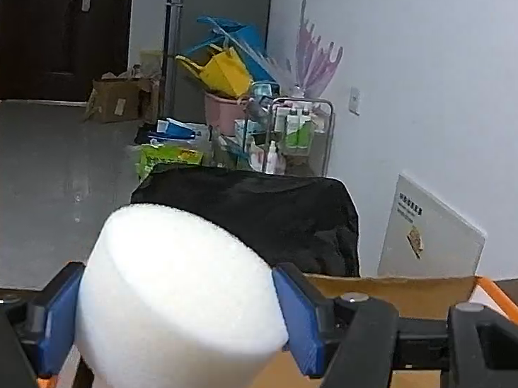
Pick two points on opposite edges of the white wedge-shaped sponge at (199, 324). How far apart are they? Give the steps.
Physical span ≈ 5.0 cm
Endpoints: (84, 272), (270, 357)
Apparent span = sqrt((270 - 84)^2 + (357 - 272)^2) = 205 px
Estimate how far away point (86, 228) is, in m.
2.388
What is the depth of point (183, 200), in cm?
115.2
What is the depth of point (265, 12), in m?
2.865
